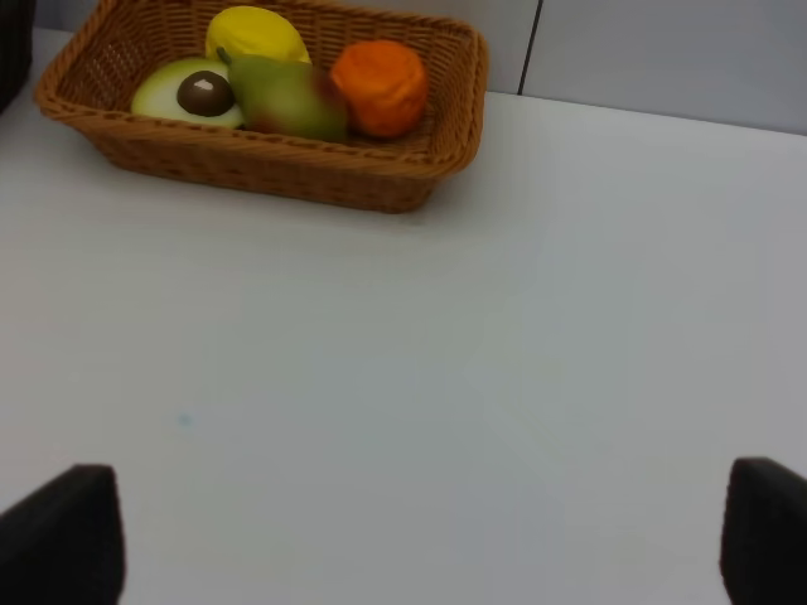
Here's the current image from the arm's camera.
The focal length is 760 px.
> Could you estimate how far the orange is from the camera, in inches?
21.7
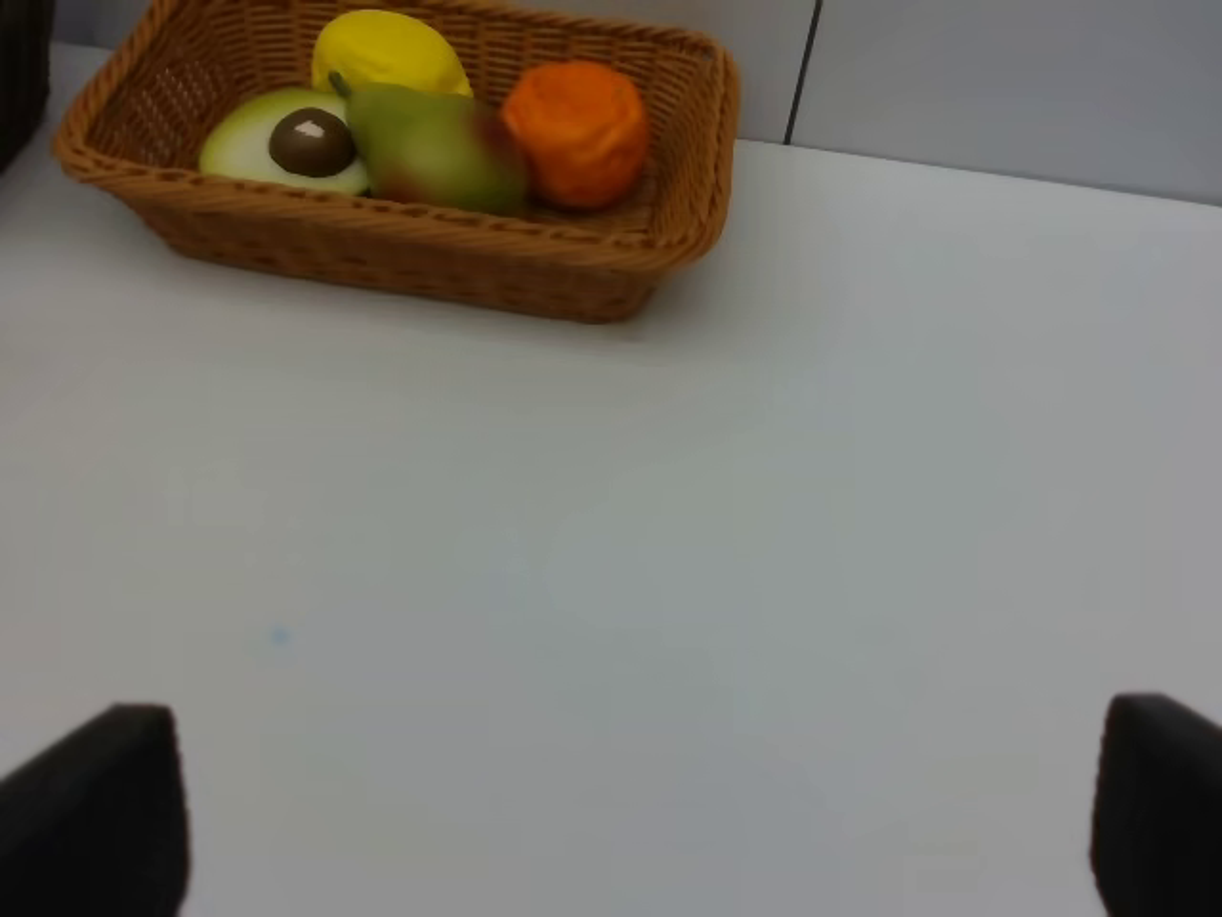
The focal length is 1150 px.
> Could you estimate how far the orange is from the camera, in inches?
21.6
